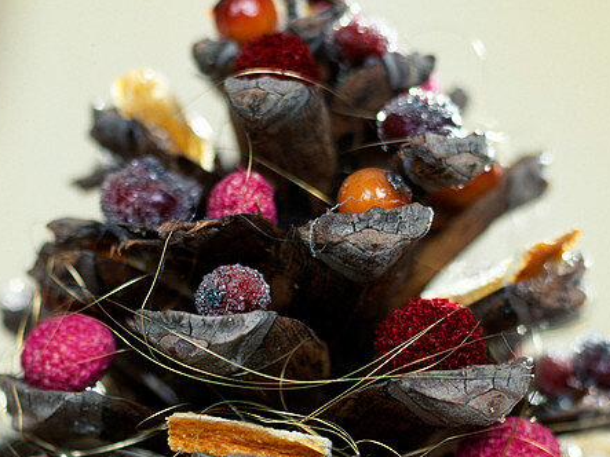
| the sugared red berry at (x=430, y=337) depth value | 0.26m |
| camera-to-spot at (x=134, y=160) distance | 0.29m |
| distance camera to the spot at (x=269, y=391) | 0.27m |
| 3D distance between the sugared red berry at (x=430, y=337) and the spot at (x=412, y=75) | 0.04m |
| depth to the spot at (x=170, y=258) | 0.27m |
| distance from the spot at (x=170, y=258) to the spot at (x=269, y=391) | 0.02m |
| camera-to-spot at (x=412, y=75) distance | 0.28m |
